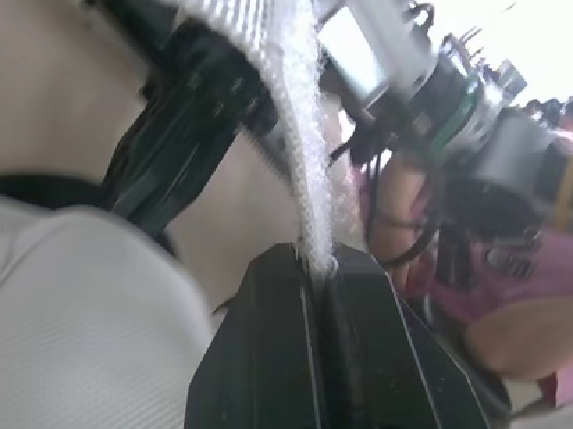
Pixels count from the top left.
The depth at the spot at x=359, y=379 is 6 cm.
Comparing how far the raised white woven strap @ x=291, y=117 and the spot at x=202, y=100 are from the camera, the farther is the spot at x=202, y=100.
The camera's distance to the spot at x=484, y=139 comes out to 33 cm.
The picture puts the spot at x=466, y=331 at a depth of 84 cm.
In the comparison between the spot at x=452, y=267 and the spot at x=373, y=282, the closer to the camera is the spot at x=373, y=282.
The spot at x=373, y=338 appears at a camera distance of 6 cm.
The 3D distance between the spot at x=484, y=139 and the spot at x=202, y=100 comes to 19 cm.
